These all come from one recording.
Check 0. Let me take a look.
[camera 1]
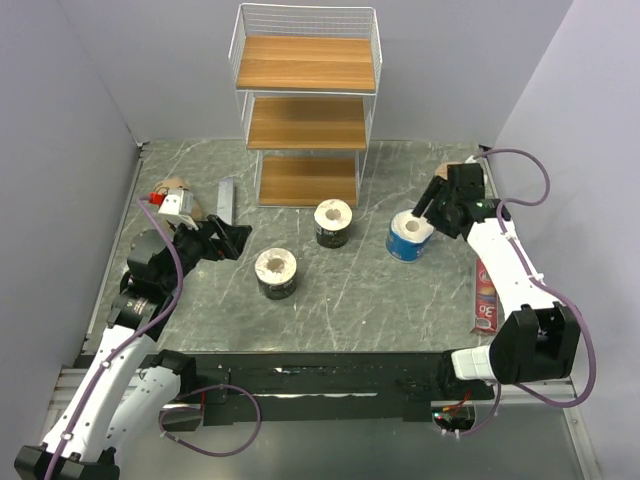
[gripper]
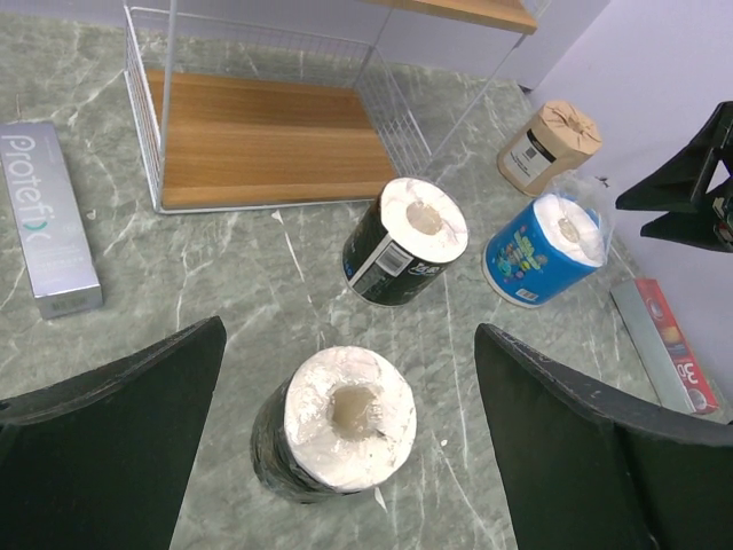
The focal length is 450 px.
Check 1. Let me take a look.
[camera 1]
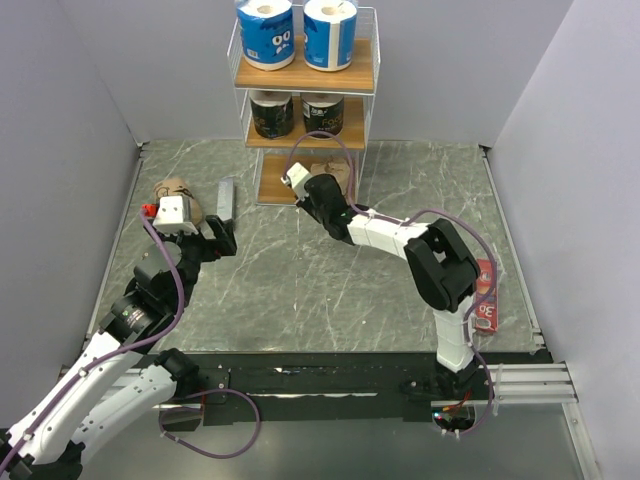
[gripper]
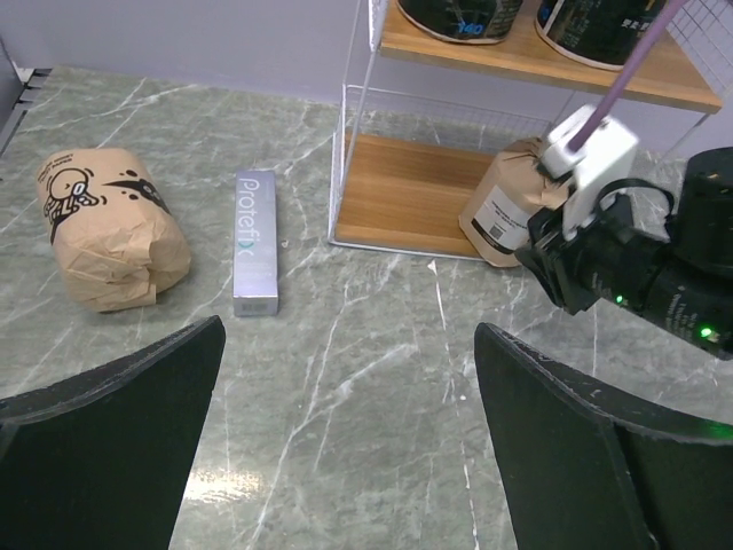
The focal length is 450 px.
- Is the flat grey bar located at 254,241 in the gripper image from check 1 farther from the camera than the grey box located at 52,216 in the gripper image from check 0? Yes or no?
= Yes
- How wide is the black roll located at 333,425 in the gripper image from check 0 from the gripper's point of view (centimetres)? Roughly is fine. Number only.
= 9
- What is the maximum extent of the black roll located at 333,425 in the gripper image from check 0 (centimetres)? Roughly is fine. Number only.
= 14
